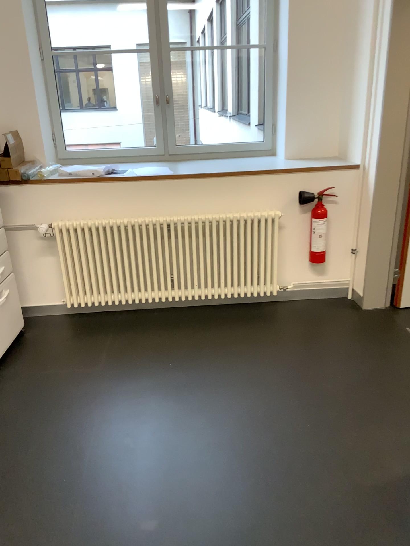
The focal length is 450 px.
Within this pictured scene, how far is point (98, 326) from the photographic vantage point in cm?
307

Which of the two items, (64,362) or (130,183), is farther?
(130,183)

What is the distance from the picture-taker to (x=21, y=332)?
303cm

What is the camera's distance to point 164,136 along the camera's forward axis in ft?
11.8

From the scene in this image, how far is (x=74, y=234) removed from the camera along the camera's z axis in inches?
116

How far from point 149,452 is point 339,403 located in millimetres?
953

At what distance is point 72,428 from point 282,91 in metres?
2.62

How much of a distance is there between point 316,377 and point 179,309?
3.84 ft

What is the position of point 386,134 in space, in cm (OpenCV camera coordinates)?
(110, -80, 274)

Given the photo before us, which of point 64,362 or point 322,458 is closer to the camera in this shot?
point 322,458

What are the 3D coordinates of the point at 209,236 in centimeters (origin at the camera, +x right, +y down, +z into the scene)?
(3, -20, 303)

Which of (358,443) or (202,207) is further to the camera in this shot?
(202,207)

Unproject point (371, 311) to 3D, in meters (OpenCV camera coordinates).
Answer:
(1.16, 0.31, 3.13)

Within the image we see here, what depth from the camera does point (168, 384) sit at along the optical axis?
2434 millimetres

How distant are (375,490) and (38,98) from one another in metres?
3.24

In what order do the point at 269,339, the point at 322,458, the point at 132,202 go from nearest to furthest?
the point at 322,458, the point at 269,339, the point at 132,202

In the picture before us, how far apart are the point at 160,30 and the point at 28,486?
310 cm

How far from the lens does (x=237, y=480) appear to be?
1.80 m

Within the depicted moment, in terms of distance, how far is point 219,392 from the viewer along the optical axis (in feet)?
7.70

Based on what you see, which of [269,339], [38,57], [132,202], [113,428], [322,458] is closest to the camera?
[322,458]

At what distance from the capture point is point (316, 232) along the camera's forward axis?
317cm

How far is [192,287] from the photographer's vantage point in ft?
10.3

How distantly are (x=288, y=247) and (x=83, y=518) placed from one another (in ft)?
7.07
